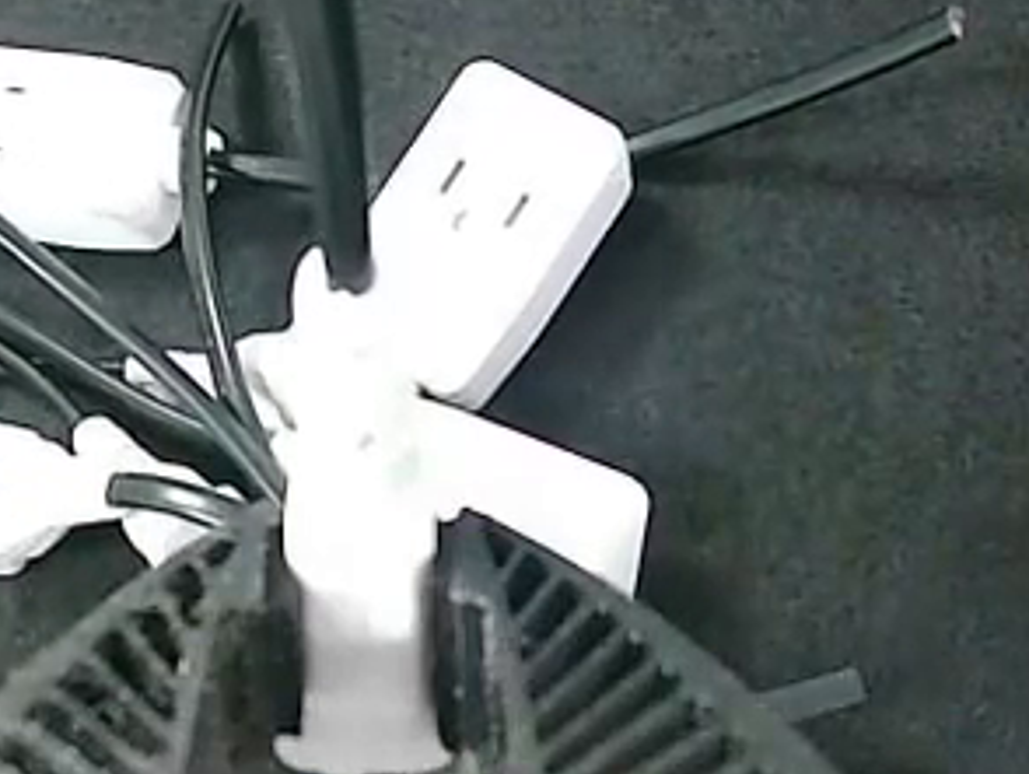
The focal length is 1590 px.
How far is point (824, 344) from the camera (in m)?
0.241
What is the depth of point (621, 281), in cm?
25.3
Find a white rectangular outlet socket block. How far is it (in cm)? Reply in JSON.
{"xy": [512, 180], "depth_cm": 23.9}
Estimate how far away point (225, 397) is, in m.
0.244
